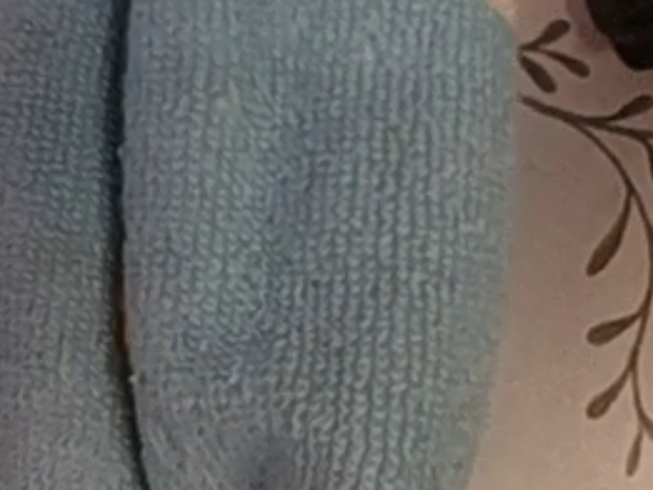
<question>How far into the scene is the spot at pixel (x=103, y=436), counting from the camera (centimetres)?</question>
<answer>approx. 9.6 cm</answer>
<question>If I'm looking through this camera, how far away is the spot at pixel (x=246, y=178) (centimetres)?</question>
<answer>approx. 9.2 cm</answer>
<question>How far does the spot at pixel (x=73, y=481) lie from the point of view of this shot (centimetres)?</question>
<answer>approx. 9.5 cm</answer>
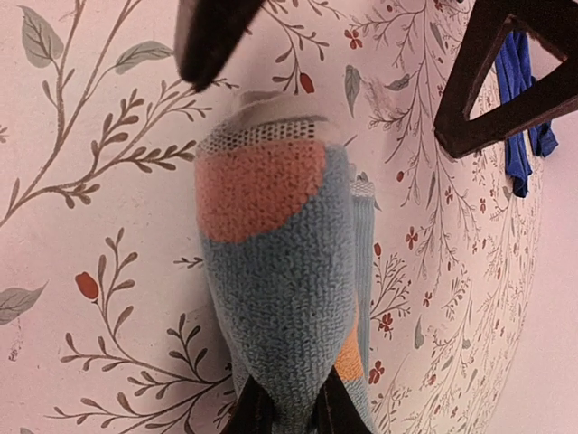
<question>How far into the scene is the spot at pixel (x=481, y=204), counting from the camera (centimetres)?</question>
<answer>approx. 26.5 cm</answer>
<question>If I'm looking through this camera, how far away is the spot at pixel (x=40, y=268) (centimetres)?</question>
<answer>approx. 8.2 cm</answer>
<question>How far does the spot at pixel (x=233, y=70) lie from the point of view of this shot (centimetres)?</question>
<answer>approx. 12.3 cm</answer>
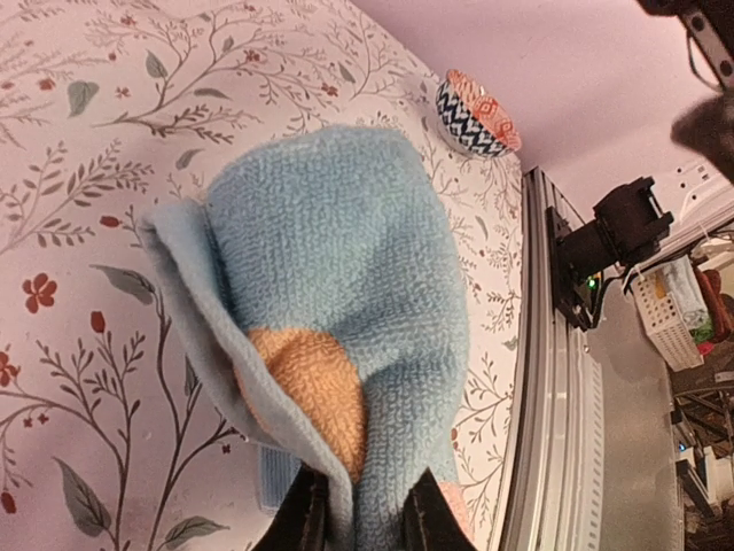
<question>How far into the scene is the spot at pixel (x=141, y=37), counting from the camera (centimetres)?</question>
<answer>approx. 21.4 cm</answer>
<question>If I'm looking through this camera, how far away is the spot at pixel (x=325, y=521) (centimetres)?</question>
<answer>approx. 6.2 cm</answer>
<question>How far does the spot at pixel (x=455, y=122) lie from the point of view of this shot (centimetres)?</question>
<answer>approx. 36.7 cm</answer>
